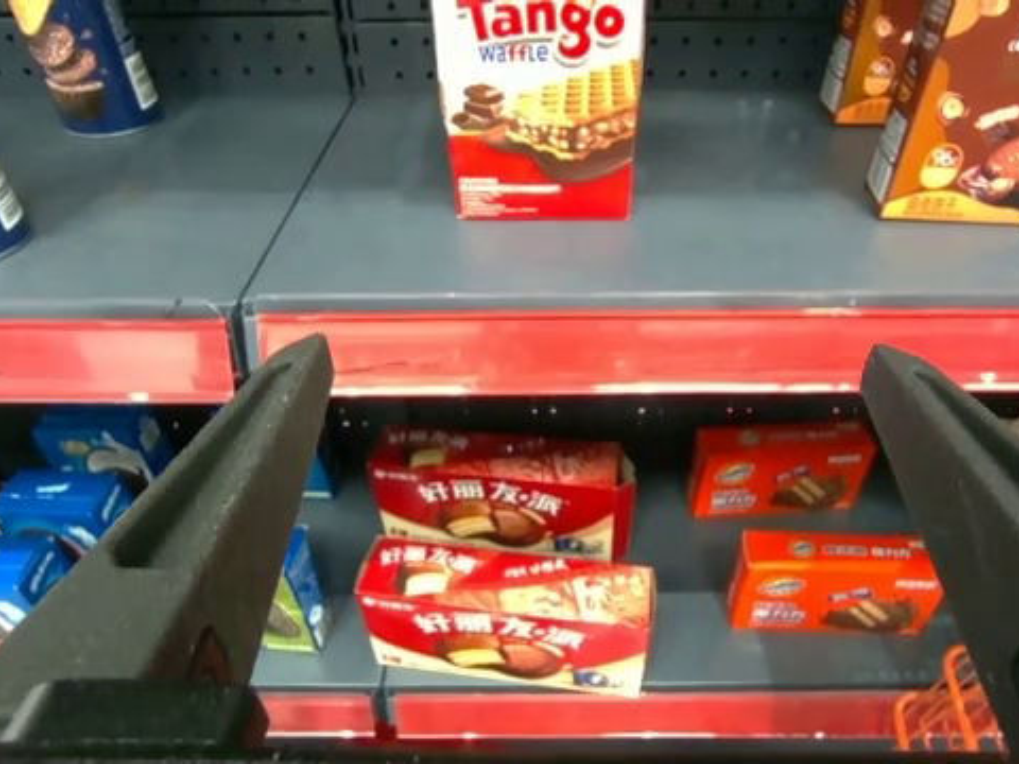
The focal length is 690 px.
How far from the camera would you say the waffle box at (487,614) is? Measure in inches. 22.1
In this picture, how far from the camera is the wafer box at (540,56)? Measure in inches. 14.4
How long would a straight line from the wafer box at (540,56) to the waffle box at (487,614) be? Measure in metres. 0.415
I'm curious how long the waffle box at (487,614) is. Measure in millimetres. 241
